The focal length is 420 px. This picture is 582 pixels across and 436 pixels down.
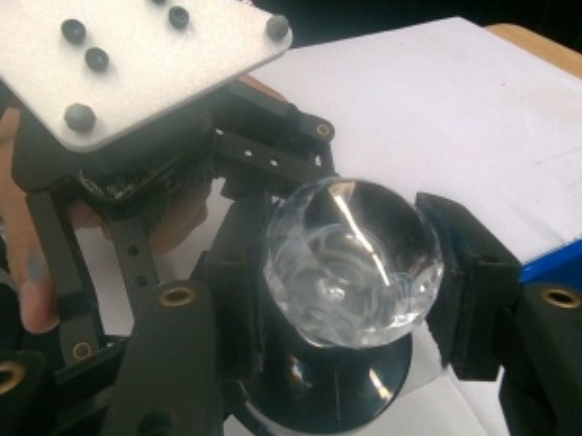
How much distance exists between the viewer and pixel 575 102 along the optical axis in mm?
390

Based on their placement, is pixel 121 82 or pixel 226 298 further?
pixel 121 82

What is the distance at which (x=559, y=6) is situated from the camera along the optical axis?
1.216 meters

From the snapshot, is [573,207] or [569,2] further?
[569,2]

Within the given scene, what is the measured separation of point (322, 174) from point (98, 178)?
78 millimetres

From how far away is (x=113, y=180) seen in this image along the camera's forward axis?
13.8 centimetres

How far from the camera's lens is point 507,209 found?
289 millimetres

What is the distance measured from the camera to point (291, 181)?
0.508 feet

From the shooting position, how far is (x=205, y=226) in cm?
28.3

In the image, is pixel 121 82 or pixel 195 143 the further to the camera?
pixel 195 143

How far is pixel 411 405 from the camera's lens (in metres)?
0.195

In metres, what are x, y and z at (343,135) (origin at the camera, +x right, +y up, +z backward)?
(0.045, 0.070, -0.356)

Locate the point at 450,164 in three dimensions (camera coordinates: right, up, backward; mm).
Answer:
(125, 42, -325)

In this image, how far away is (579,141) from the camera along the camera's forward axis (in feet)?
1.131

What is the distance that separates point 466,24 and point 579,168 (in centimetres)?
29.1

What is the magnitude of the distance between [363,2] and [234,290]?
4.236 feet

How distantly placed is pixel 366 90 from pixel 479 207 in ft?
0.579

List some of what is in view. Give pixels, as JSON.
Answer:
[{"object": "clear glass knob", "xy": [351, 263]}]
